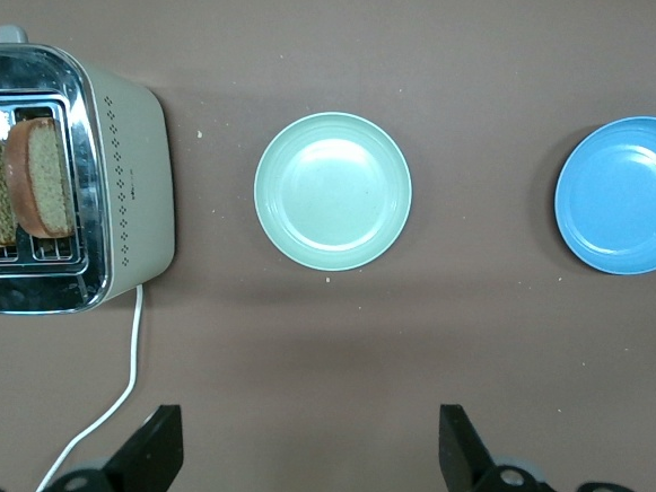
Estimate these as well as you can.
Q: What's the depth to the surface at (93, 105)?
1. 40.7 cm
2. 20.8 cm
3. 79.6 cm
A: 1.
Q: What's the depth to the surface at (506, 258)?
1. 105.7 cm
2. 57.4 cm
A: 2.
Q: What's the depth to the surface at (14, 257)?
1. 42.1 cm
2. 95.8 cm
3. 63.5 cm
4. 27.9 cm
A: 1.
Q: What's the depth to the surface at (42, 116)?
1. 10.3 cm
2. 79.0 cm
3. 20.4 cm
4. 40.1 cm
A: 4.
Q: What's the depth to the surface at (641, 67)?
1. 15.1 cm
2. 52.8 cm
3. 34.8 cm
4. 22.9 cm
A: 2.
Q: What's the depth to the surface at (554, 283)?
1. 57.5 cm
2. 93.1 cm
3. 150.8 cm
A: 1.
